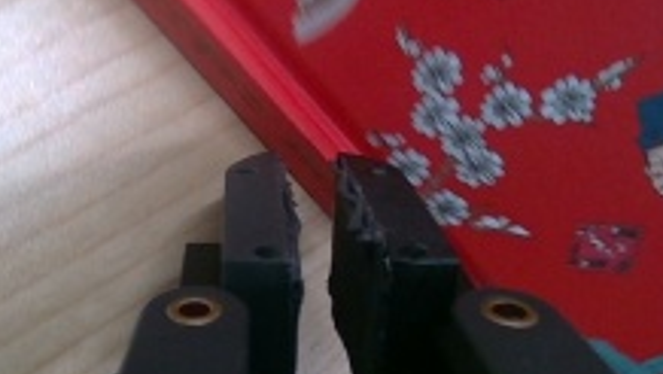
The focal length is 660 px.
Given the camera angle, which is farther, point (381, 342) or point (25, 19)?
point (25, 19)

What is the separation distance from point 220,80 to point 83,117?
2.4 cm

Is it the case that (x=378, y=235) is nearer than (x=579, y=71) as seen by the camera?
Yes

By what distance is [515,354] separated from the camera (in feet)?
0.206

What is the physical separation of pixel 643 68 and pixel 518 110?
0.72 inches

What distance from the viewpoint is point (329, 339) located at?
0.372ft

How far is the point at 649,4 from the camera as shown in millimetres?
99

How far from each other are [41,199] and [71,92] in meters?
0.018

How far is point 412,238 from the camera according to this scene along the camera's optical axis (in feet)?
0.248

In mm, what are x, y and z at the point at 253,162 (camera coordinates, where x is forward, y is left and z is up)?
(96, 12, 4)

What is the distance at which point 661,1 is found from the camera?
0.098 m

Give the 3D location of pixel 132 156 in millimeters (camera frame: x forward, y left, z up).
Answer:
(102, 32, 5)

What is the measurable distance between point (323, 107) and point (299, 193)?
1.5cm

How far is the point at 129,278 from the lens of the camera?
9.7 centimetres

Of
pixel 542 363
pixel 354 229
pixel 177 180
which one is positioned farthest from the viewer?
pixel 177 180

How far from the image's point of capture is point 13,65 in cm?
9.3

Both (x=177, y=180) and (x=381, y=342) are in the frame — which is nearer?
(x=381, y=342)

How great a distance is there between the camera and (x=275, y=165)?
0.311 feet

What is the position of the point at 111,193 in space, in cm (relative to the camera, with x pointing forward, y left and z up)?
(9.9, 3.4, -0.1)

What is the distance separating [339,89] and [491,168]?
0.028 metres

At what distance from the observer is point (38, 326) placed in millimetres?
87

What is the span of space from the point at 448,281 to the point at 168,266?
0.158 feet

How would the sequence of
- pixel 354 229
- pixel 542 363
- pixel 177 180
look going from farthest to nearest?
pixel 177 180 > pixel 354 229 > pixel 542 363
